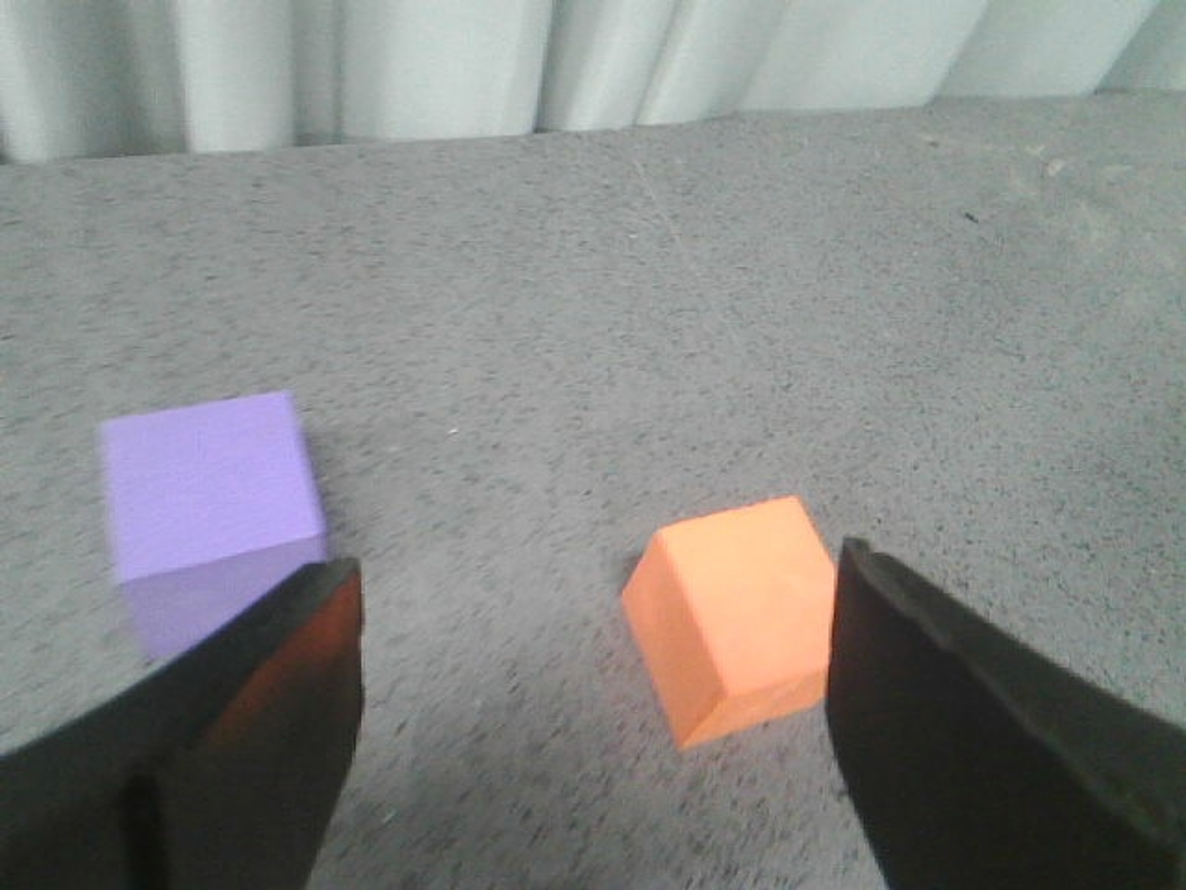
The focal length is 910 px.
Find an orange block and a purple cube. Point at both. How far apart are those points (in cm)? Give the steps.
Orange block: at (727, 597), depth ≈ 31.0 cm
Purple cube: at (215, 518), depth ≈ 29.2 cm
Offset in the image plane ≈ 16.9 cm
Depth offset = 31.0 − 29.2 = 1.8 cm
Distance = √(offset in the image plane² + depth offset²) = √(16.9² + 1.8²) = 17.0 cm
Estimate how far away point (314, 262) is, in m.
0.445
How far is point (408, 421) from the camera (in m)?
0.400
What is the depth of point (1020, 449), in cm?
46.6
